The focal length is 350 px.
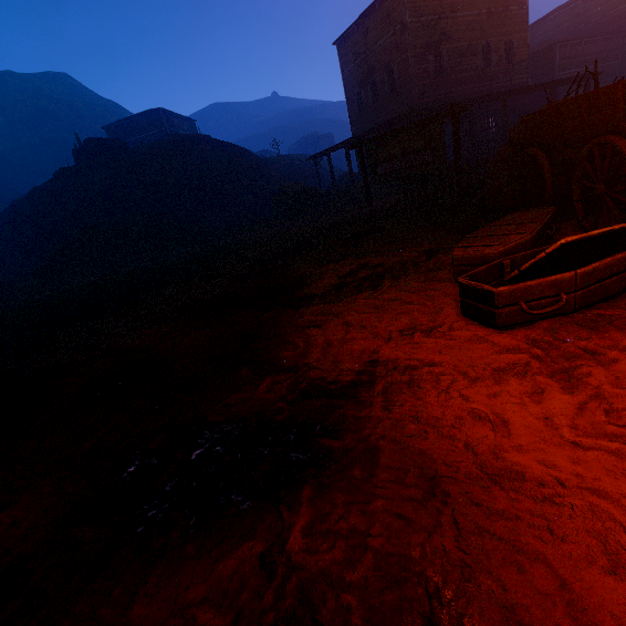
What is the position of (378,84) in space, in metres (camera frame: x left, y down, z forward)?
(-4.56, -15.84, 25.21)

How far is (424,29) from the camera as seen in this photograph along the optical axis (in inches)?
867

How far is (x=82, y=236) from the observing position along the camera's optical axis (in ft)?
72.2

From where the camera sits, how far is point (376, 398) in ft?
7.75

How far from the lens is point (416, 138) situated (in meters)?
9.36

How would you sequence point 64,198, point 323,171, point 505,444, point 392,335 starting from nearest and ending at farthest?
1. point 505,444
2. point 392,335
3. point 64,198
4. point 323,171

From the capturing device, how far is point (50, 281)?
18416 mm

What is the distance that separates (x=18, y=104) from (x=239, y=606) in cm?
9298

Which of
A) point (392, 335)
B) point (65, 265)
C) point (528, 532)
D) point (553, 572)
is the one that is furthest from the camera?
point (65, 265)

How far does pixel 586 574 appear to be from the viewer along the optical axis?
118cm

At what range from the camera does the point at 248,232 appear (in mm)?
19194

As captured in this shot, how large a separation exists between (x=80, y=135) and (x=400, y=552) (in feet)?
282

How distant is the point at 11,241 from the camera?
27.8 meters

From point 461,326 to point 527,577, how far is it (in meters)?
2.08

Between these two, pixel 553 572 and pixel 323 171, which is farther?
pixel 323 171

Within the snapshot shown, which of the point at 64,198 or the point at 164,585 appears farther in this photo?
the point at 64,198

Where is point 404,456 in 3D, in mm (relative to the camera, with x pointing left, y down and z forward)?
(-480, 757, 1854)

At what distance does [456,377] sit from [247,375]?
1.73 meters

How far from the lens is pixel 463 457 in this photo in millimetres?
1761

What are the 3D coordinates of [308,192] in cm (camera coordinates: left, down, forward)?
(33, -761, 2280)

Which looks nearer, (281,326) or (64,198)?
(281,326)

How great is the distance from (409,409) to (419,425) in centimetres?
15

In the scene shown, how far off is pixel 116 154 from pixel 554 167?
3635cm
